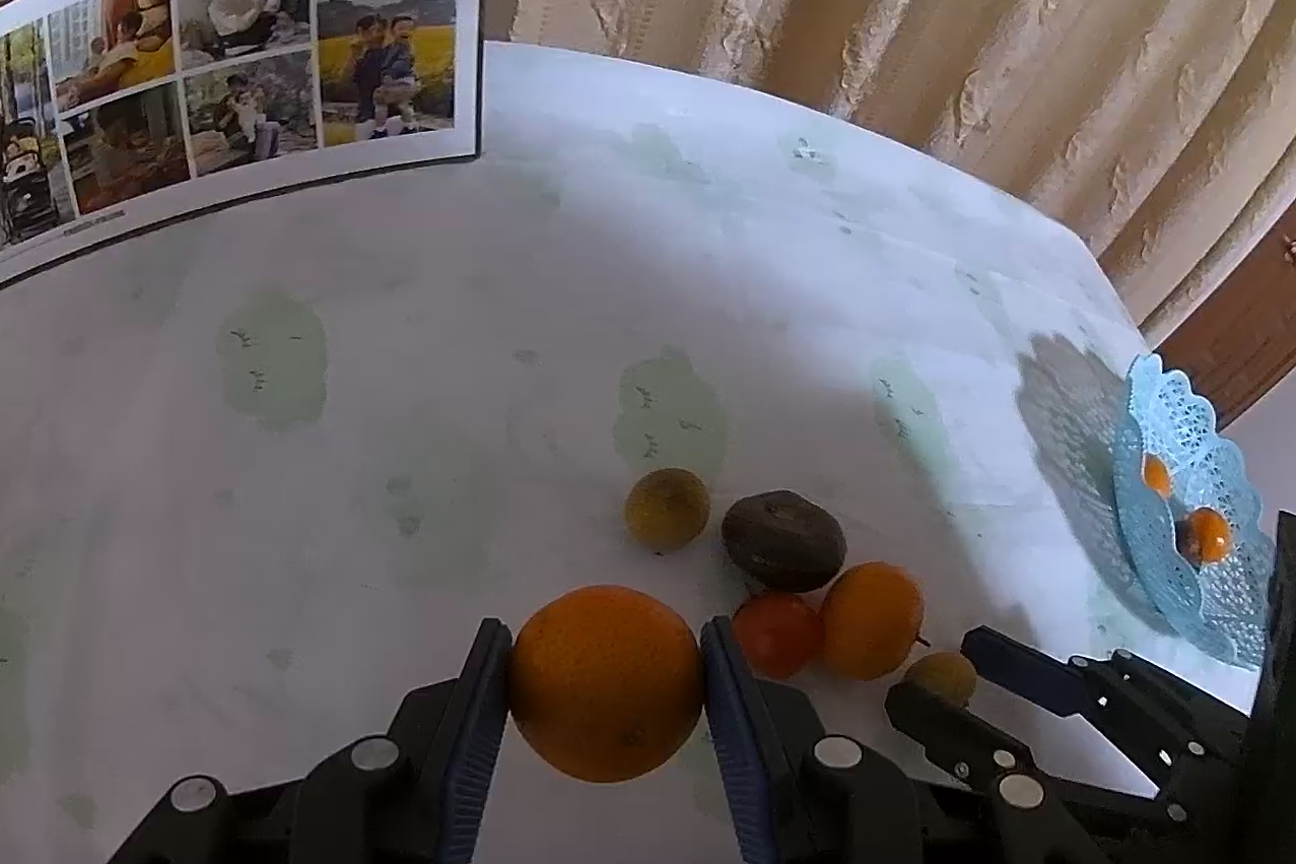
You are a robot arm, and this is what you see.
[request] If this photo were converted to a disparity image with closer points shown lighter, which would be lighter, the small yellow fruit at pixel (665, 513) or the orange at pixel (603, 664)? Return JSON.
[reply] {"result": "the orange"}
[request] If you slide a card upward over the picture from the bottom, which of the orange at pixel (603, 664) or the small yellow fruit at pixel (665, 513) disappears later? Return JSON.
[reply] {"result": "the small yellow fruit"}
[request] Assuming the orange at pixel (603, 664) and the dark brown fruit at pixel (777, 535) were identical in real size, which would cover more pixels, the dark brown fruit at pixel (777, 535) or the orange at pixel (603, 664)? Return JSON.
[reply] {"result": "the orange"}
